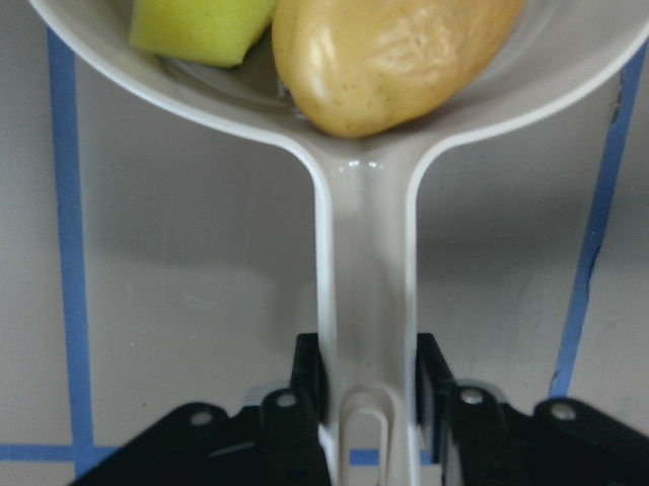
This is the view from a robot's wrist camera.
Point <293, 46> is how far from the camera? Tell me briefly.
About 6.1 inches from the camera.
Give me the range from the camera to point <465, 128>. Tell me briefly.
Point <465, 128> sits about 6.0 inches away.
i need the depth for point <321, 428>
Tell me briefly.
Approximately 5.7 inches.
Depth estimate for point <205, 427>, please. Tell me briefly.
It's 3.9 inches away.
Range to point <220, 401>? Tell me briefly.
Depth: 9.0 inches.
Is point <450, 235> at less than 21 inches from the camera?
yes
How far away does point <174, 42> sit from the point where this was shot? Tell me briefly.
Close to 6.5 inches.
